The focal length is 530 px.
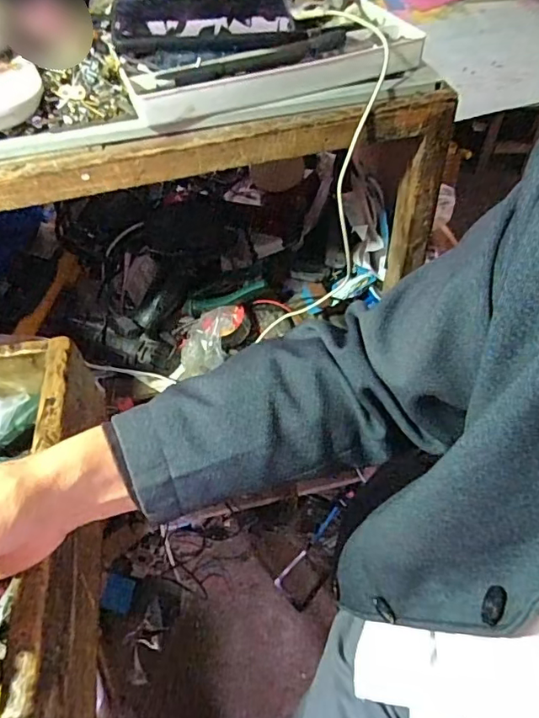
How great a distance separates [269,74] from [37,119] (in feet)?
0.672

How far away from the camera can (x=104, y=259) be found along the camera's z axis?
811 mm

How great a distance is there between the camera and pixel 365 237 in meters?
0.722

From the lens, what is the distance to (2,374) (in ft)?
1.477

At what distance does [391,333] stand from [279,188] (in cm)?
47.3

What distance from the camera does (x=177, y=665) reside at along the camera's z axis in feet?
3.166

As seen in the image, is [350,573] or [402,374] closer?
[402,374]

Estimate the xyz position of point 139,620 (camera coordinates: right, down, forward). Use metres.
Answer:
(-0.235, 0.468, 0.987)

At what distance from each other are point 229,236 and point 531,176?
0.590 metres

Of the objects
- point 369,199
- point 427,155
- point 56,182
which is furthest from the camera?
point 369,199

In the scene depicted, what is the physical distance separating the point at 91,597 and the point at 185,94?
1.330 ft

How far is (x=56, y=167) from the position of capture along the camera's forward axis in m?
0.435

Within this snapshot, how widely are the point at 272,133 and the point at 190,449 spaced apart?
0.917 ft

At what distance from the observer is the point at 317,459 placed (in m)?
0.388

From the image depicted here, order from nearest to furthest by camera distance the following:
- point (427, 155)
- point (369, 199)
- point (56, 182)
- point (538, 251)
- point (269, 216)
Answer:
point (538, 251) < point (56, 182) < point (427, 155) < point (369, 199) < point (269, 216)

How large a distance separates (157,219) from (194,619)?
716 millimetres

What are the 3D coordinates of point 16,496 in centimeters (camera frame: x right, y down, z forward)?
(-14.1, 7.6, 30.0)

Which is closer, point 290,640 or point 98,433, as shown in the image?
point 98,433

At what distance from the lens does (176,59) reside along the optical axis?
444 mm

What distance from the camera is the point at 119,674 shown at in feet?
3.099

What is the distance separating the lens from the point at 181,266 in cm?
79.4

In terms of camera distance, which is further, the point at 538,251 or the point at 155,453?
the point at 155,453

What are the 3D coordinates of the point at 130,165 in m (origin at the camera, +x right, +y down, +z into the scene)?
(-0.120, -0.167, 0.444)
